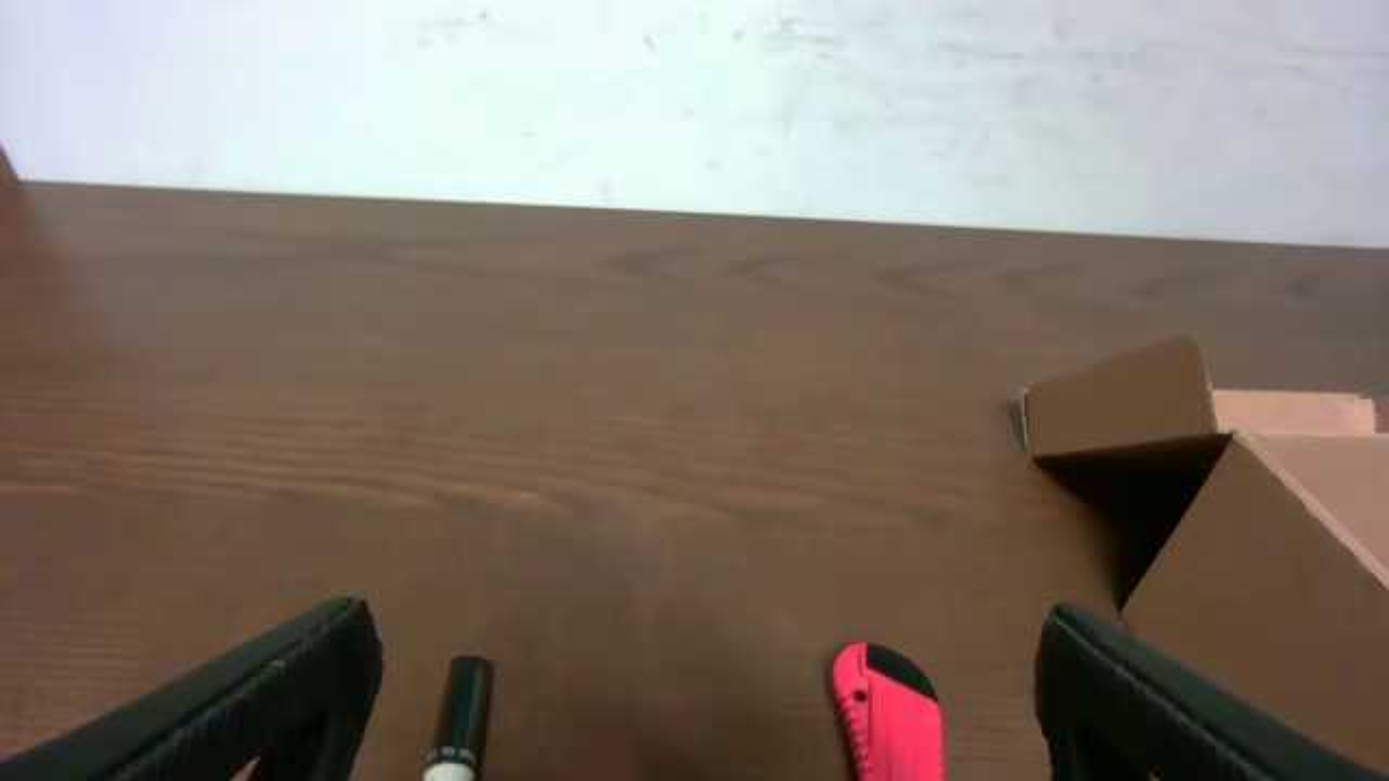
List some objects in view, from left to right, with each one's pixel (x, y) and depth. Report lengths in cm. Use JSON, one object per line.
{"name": "black marker", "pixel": [459, 740], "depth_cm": 22.3}
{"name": "red box cutter", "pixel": [893, 719], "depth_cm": 23.4}
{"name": "brown cardboard box", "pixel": [1272, 584], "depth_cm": 21.6}

